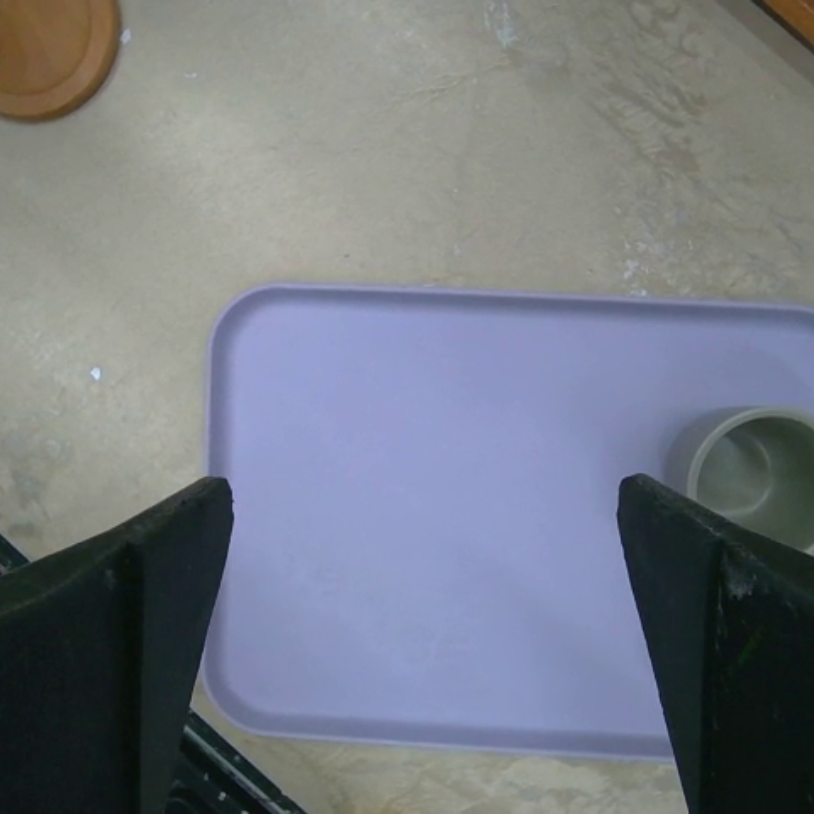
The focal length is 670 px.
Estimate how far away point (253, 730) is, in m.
0.329
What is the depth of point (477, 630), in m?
0.330
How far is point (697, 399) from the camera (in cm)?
31.9
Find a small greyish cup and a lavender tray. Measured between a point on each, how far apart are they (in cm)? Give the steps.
Small greyish cup: at (769, 473), depth: about 30.9 cm
Lavender tray: at (467, 507), depth: about 32.6 cm
Difference in the image plane: about 14.1 cm
Depth difference = 32.6 - 30.9 = 1.7 cm
Distance = sqrt(difference in the image plane^2 + depth difference^2) = sqrt(14.1^2 + 1.7^2) = 14.2 cm
